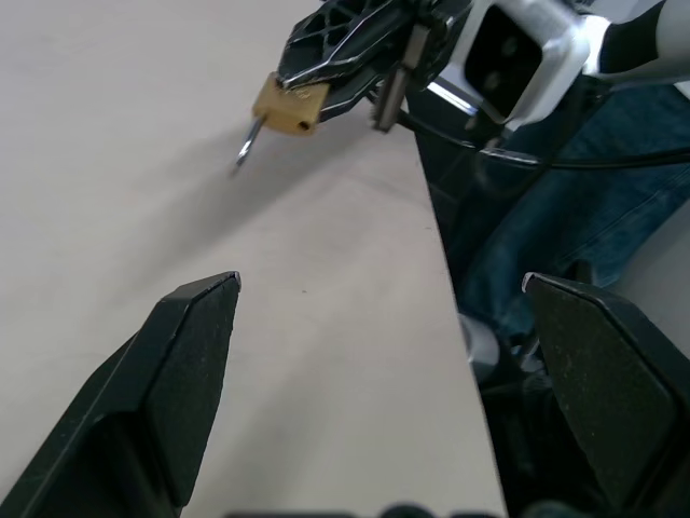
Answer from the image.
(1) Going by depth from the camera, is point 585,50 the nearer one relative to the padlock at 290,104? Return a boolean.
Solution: false
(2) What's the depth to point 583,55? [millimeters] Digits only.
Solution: 171
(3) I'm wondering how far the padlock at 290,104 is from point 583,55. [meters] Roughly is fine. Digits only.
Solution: 0.12
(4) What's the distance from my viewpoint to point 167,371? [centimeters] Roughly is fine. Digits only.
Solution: 6
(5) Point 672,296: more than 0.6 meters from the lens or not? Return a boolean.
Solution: false
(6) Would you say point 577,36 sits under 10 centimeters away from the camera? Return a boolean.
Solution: false
